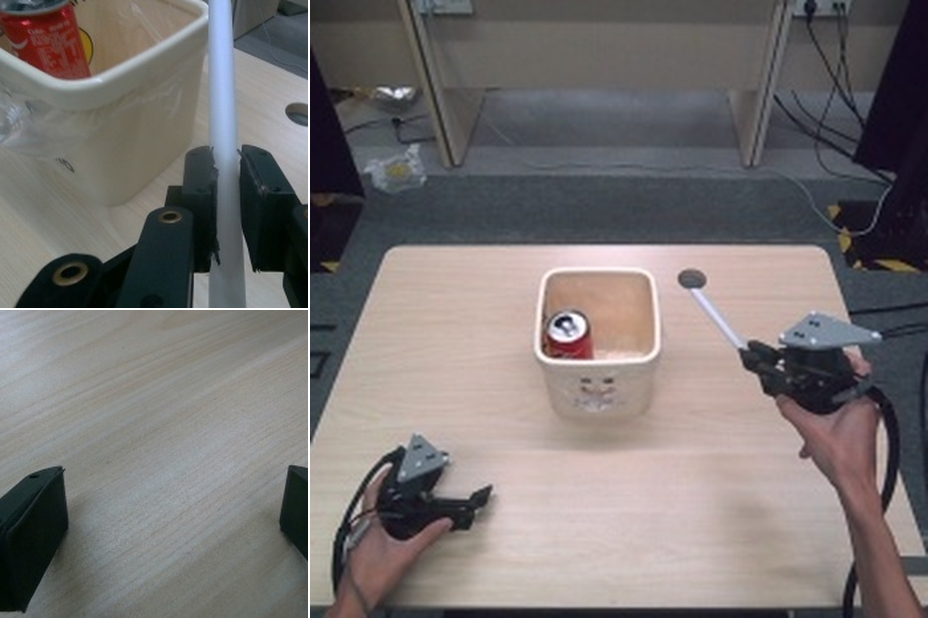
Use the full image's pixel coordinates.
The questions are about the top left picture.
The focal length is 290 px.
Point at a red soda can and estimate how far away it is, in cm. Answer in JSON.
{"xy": [42, 34], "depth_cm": 21.8}
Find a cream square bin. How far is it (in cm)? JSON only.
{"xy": [97, 82], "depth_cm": 16.9}
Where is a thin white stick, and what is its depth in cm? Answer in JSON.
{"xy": [222, 94], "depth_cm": 11.2}
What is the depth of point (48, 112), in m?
0.183
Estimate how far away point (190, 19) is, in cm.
26.2
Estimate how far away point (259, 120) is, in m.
0.377
